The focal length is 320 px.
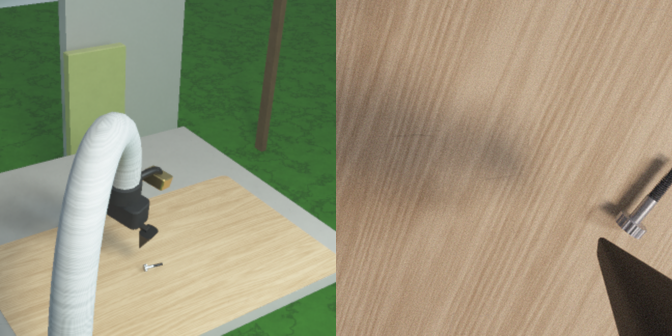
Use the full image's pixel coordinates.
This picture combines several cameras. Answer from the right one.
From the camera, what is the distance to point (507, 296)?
17.6cm

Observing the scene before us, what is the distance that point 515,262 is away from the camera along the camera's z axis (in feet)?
0.559

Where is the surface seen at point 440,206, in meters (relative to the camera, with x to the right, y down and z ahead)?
(-0.034, 0.021, 0.174)

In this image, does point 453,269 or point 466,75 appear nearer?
point 466,75

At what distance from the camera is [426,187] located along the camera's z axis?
174mm

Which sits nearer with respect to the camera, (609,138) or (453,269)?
(609,138)

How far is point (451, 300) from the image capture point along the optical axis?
0.609ft

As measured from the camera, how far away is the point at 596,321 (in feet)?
0.544

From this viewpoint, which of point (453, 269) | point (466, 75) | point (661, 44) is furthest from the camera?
point (453, 269)

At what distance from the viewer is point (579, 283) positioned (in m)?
0.164

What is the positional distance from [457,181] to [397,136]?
0.040 m

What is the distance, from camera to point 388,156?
0.577ft

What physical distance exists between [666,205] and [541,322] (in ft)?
0.305

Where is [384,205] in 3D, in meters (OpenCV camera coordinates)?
(-0.067, 0.021, 0.183)

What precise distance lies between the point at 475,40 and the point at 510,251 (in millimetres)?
108

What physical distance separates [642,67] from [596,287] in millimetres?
110

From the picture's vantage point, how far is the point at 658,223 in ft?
0.484
